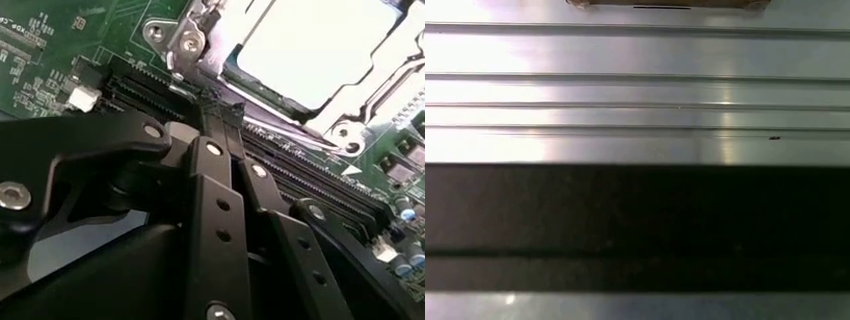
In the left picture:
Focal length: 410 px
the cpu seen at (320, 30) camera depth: 14.0 cm.
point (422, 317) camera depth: 9.6 cm.
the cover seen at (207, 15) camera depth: 13.8 cm.
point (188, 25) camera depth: 14.1 cm.
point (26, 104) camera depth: 16.3 cm.
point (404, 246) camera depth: 21.2 cm.
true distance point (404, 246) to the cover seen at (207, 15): 15.2 cm.
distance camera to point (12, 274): 6.8 cm.
